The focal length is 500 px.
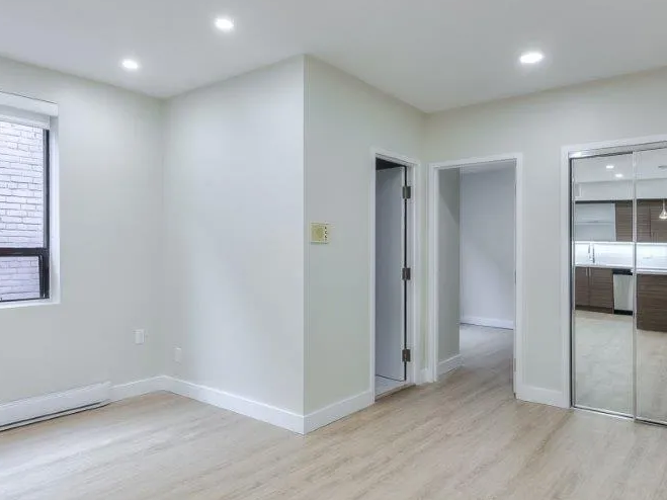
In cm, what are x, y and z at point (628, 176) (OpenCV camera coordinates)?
(232, -58, 392)

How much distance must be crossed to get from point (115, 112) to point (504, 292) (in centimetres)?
634

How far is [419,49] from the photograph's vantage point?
11.1ft

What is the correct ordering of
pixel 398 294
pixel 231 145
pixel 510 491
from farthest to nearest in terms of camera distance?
pixel 398 294, pixel 231 145, pixel 510 491

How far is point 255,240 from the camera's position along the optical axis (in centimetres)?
388

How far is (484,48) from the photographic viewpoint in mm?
3361

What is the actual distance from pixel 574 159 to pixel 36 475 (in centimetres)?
445

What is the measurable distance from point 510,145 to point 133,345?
3.83 metres

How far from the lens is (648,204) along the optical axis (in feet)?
12.5

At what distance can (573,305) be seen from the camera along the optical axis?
13.7 ft

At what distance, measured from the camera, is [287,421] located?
3684mm

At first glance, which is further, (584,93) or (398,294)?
(398,294)

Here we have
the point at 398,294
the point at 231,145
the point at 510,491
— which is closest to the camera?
the point at 510,491

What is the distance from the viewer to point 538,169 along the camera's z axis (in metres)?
4.30

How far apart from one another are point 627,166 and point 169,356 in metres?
4.24

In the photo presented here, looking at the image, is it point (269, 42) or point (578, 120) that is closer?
point (269, 42)

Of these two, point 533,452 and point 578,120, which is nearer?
point 533,452

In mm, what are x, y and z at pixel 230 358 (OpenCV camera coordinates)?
(-847, 884, 4105)

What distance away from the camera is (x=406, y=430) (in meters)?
3.69

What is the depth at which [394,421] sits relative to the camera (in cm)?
387

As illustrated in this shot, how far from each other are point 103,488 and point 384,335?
9.26 ft

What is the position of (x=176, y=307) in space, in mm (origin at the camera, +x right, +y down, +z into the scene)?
(-1440, 517, 4567)

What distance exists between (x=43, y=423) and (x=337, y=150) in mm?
3046
